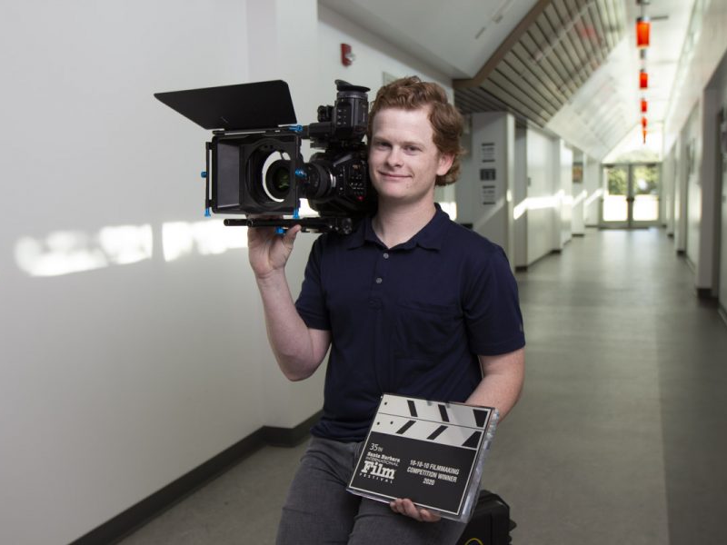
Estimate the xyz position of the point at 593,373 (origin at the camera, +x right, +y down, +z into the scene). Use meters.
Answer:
(1.72, 0.76, 5.45)

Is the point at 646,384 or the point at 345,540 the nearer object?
the point at 345,540

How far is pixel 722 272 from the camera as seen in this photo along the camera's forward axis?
26.6 ft

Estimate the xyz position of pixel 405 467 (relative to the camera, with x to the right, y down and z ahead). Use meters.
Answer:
(0.09, 0.39, 1.47)

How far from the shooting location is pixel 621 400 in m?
4.75

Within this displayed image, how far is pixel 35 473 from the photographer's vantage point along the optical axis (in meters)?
2.51

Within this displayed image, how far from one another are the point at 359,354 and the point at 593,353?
4.82 meters

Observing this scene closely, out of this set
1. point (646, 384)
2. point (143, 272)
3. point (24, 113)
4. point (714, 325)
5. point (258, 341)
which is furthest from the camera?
point (714, 325)

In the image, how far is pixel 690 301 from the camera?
8654 mm

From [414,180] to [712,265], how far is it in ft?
27.3

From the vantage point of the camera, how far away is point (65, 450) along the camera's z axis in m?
2.63

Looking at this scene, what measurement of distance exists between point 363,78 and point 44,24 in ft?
9.63

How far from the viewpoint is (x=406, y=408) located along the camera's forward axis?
1.54 metres

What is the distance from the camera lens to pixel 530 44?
8.48 metres

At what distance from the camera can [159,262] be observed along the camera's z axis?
3.16 metres

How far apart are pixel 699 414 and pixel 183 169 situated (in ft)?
10.8

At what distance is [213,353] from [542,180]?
12.2 meters

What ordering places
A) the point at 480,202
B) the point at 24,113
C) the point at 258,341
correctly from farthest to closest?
the point at 480,202 → the point at 258,341 → the point at 24,113

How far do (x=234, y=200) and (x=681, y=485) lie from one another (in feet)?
8.78

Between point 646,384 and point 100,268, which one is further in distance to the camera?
point 646,384

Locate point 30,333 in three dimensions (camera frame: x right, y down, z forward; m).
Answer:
(-1.13, 0.21, 2.49)

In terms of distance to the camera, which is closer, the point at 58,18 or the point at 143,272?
the point at 58,18

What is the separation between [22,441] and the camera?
2459mm
